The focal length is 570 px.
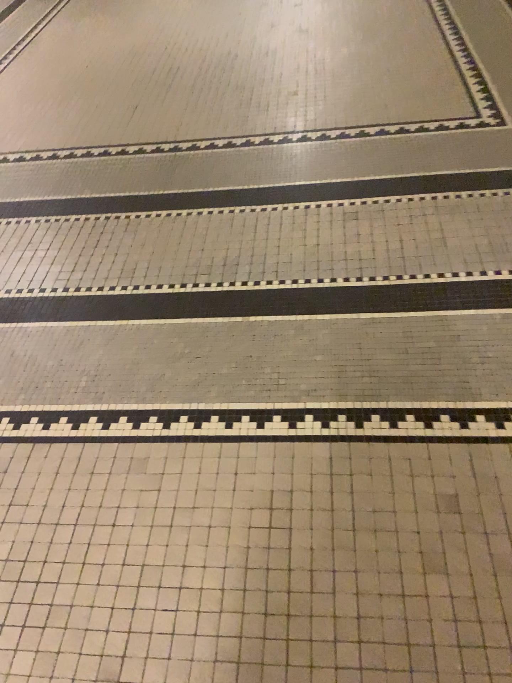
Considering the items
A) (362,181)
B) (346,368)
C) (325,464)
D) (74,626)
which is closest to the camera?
(74,626)

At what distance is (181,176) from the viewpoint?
2.31 meters

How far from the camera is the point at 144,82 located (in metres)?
3.12

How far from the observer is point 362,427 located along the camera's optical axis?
1.36m

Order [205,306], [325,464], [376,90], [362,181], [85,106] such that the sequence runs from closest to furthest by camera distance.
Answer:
[325,464], [205,306], [362,181], [376,90], [85,106]

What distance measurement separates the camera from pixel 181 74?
10.3 ft

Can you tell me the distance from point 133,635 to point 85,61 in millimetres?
3354

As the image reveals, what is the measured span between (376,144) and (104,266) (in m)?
1.22

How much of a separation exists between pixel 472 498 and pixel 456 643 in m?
0.29

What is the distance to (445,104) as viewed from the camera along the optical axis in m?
2.50

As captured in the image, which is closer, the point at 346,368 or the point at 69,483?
the point at 69,483

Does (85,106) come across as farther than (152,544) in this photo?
Yes

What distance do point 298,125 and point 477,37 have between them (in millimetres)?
1239

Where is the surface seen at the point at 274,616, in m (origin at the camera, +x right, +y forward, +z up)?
(0.04, 1.09, -0.54)

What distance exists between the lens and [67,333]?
5.67 ft

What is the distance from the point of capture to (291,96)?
109 inches

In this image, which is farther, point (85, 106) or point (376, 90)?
point (85, 106)

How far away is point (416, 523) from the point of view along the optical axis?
1.18 m

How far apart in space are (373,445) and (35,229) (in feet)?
5.18

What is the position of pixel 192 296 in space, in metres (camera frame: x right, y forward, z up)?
(-0.20, 1.78, 0.12)

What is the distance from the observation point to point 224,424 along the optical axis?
142 cm

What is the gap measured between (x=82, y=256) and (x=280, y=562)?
1317 millimetres

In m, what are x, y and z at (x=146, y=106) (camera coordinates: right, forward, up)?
(-0.55, 2.87, 1.15)
